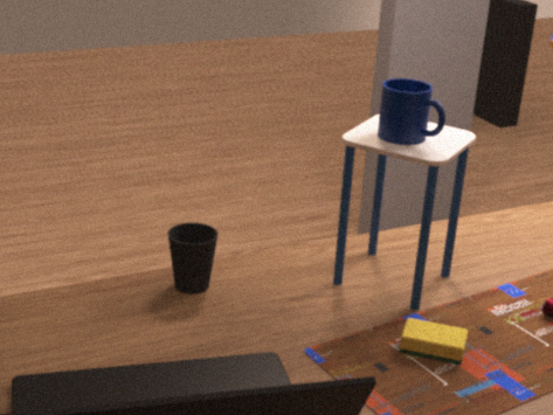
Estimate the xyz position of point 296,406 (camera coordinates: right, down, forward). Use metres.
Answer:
(0.019, 0.193, 0.893)

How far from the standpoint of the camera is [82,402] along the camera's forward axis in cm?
113.2

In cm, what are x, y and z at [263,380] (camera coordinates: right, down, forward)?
(-1.7, 22.5, 119.7)

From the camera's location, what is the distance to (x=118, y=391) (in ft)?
3.799

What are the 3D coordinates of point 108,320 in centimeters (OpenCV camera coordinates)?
(-24.4, 16.4, 133.0)

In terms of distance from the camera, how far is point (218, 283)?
1450mm

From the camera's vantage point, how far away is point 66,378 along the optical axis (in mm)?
1176

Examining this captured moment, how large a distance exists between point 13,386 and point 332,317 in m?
0.474

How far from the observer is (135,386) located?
116.9 centimetres

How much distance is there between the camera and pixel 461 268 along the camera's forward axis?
1.544m

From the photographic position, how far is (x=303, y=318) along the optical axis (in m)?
1.367

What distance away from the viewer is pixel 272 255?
1.548 m

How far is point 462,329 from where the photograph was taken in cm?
131.0
